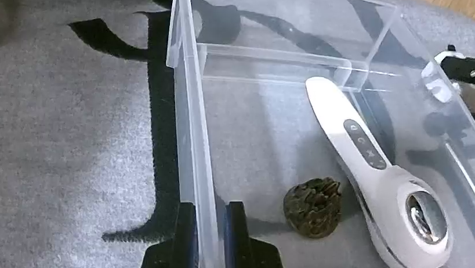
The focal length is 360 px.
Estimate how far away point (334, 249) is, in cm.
18.1
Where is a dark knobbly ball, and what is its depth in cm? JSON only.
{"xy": [314, 203], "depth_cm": 17.9}
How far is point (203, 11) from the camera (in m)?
0.218
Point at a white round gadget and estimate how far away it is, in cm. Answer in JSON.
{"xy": [403, 214], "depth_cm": 16.0}
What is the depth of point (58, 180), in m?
0.179
